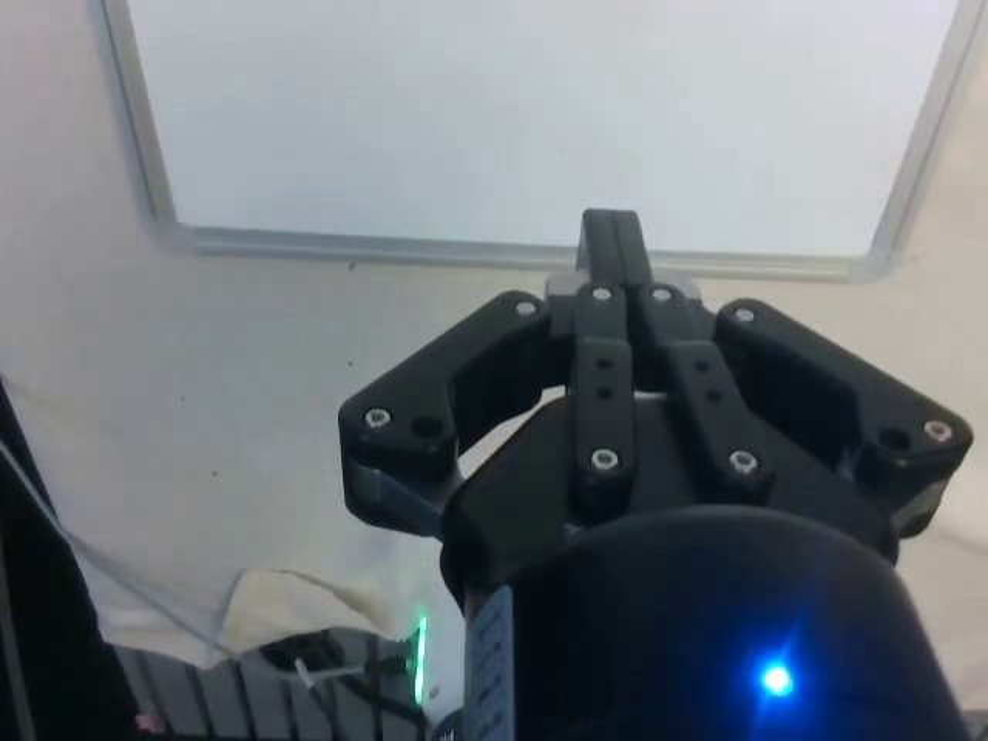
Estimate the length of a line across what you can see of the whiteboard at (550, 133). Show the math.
Actual span: about 38.2 cm
Edges: (138, 133), (936, 133)
Span in pixels = 936 - 138 = 798 px
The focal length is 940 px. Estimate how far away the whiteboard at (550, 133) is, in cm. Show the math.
Distance = focal length * actual span / span in pixels = 940 * 38.2 / 798 = 45.0 cm
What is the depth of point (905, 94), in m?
0.436
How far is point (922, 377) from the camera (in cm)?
56.2
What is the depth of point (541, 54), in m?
0.425
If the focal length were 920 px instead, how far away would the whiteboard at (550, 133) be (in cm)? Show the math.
Distance = focal length * actual span / span in pixels = 920 * 38.2 / 798 = 44.0 cm
